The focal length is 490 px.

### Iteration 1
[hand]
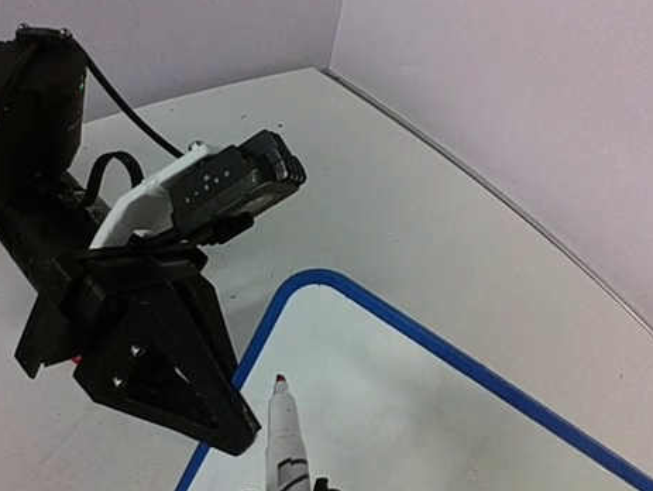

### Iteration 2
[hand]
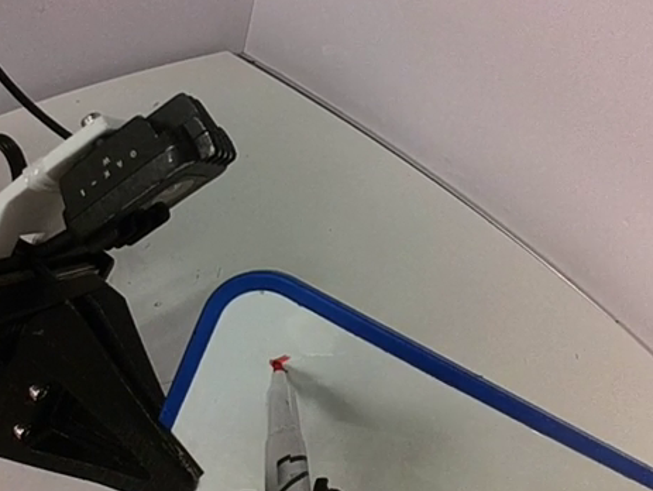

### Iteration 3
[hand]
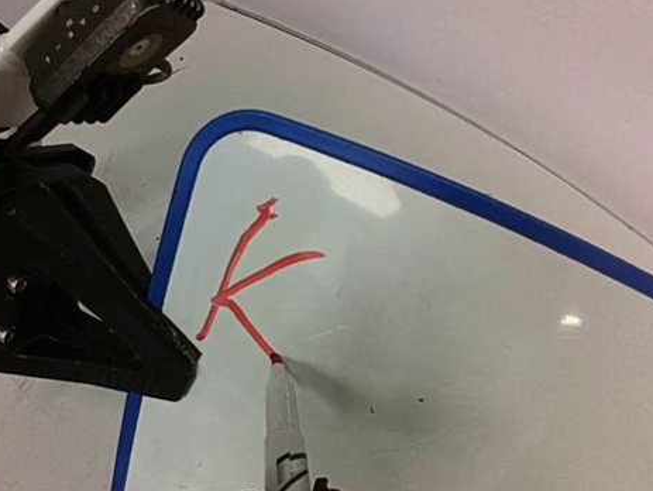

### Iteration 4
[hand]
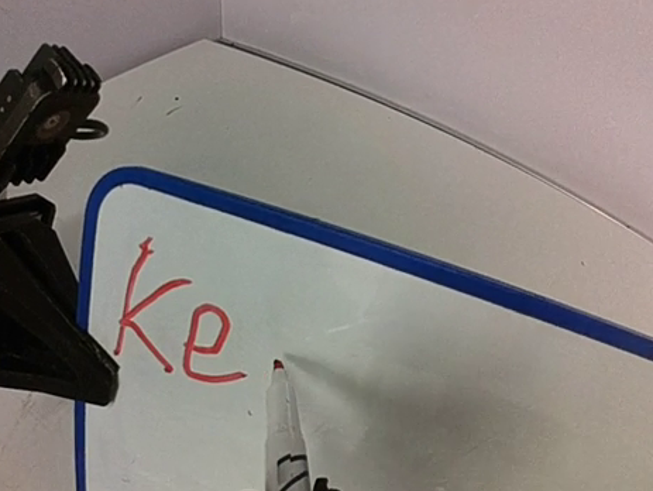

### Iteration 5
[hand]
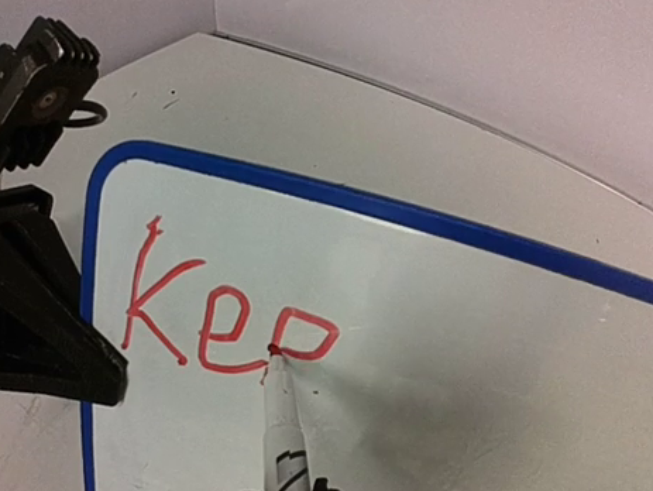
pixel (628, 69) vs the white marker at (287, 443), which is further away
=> Pixel (628, 69)
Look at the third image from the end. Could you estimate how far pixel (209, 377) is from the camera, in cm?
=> 14.4 cm
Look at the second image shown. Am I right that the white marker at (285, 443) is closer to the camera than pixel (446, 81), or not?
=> Yes
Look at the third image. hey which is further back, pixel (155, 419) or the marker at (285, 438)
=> Pixel (155, 419)
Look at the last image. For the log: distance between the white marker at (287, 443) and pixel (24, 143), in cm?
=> 13.3 cm
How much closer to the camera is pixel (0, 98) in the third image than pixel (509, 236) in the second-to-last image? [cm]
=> 32.3 cm
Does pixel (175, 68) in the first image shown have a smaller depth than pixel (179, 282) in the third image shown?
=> No
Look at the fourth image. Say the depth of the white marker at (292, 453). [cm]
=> 10.3 cm
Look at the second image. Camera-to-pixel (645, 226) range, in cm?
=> 47.4 cm
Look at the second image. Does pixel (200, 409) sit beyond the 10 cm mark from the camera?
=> Yes
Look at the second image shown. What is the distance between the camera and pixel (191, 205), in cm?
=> 44.5 cm
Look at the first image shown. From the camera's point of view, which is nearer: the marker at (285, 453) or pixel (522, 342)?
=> The marker at (285, 453)
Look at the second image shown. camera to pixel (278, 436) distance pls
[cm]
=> 10.9 cm
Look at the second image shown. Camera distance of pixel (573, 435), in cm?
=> 12.1 cm
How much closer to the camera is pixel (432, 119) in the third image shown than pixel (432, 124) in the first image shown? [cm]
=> 16.7 cm
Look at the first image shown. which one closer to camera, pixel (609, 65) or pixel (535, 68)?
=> Pixel (609, 65)
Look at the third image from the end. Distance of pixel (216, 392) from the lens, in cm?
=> 14.5 cm
